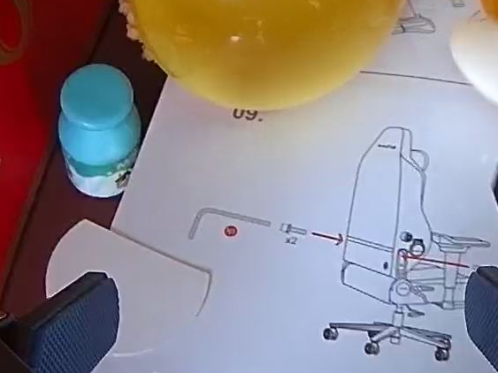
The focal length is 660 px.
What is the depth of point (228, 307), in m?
0.201
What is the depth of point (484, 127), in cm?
23.4
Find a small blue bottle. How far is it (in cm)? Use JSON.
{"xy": [98, 125], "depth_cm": 21.8}
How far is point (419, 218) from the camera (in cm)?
21.6
